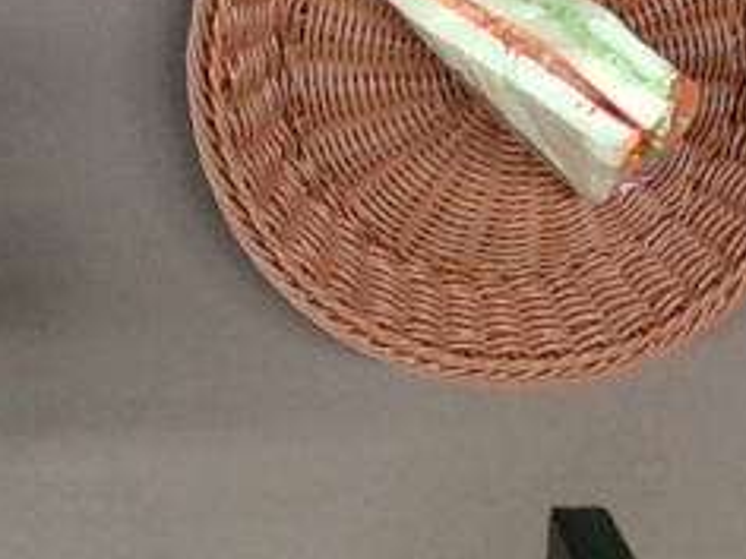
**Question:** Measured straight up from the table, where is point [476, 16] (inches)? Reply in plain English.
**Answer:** It's 2.6 in up.

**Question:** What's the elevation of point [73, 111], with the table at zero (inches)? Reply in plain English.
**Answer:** It's 0.0 in up.

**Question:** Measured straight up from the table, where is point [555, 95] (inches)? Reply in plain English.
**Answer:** It's 4.3 in up.

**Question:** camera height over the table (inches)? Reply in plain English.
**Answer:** It's 22.6 in up.

